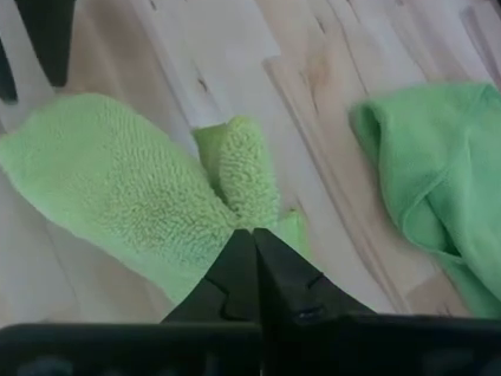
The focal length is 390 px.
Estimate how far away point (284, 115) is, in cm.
30.4
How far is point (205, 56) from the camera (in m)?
0.301
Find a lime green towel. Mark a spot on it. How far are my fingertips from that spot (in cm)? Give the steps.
Where the fingertips would meet: at (245, 245), depth ≈ 10.9 cm
Lime green towel: at (483, 187), depth ≈ 29.4 cm
Forward = object depth − fingertip depth = 29.4 − 10.9 = 18.5 cm
Right of the fingertips ≈ 20.3 cm
Down from the fingertips ≈ -1.2 cm
Straight-line distance = √(forward² + right² + down²) = √(18.5² + 20.3² + (-1.2)²) = 27.5 cm
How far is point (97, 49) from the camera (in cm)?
28.8
